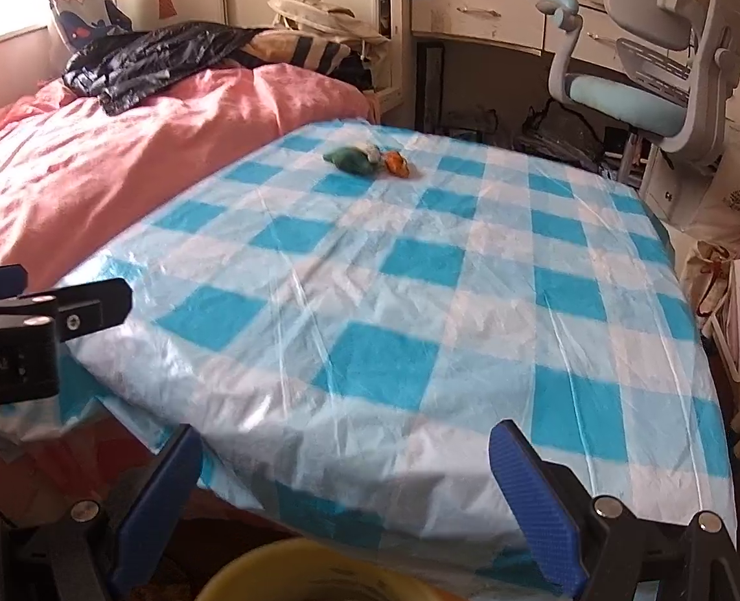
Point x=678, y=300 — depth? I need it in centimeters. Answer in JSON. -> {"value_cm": 26.0}
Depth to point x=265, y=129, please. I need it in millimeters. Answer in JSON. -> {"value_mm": 542}
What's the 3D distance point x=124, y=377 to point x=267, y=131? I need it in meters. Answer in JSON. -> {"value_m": 0.453}
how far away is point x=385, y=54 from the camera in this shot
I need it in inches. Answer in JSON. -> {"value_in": 40.8}
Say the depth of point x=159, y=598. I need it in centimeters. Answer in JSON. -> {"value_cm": 35.2}
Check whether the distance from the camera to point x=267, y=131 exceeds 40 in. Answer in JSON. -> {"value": false}
